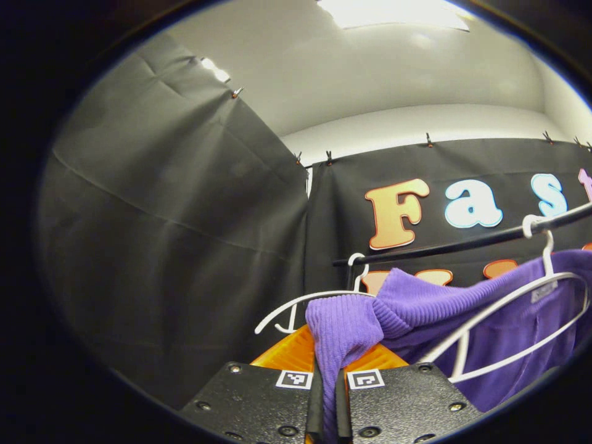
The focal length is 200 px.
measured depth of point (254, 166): 712 millimeters
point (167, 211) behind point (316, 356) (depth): 332 millimeters
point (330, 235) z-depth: 827 millimeters
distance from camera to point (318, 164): 1051 millimeters
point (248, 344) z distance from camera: 507 millimeters
